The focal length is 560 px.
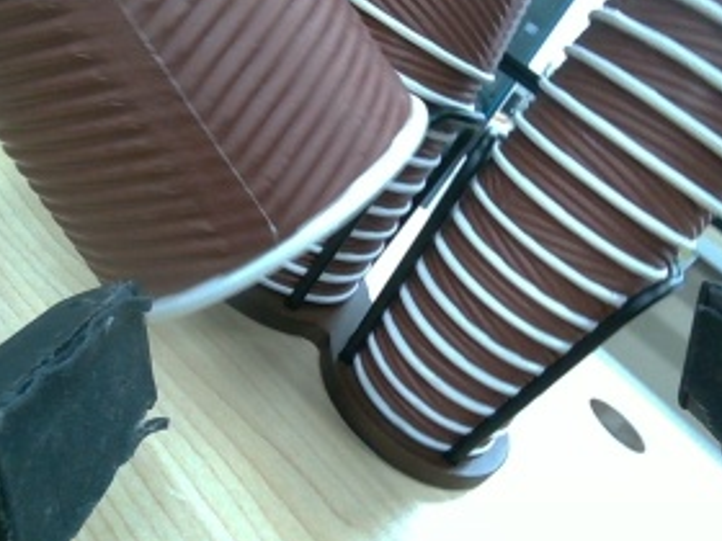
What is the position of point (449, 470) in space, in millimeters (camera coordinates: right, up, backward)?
(38, -85, -237)

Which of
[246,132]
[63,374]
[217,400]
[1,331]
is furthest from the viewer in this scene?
[217,400]

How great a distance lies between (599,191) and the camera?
0.188 m

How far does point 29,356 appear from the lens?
6.6cm

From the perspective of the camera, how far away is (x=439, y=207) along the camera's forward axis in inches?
8.95

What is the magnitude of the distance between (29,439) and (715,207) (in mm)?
208

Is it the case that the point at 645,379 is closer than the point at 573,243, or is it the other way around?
the point at 573,243

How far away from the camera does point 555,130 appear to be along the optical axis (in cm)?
19.7

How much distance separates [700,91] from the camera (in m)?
0.172

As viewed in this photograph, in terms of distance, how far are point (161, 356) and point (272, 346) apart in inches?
2.15

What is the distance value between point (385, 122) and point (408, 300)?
0.132 meters

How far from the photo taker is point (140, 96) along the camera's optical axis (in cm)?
9.5

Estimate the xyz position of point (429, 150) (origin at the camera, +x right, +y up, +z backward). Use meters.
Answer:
(0.029, 0.051, -0.239)

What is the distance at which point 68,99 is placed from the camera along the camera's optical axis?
0.098 meters

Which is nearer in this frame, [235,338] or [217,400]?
[217,400]

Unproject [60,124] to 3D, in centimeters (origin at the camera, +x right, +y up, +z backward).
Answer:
(-5.5, 2.7, -10.2)

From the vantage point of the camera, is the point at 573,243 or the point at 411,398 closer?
the point at 573,243

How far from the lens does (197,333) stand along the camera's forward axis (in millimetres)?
238

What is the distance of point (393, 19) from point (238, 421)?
163 millimetres

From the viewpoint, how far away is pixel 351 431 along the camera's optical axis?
0.240m

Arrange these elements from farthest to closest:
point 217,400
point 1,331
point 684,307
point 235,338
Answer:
point 684,307 → point 235,338 → point 217,400 → point 1,331

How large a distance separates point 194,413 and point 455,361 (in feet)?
0.330

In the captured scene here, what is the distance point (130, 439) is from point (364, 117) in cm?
7.0
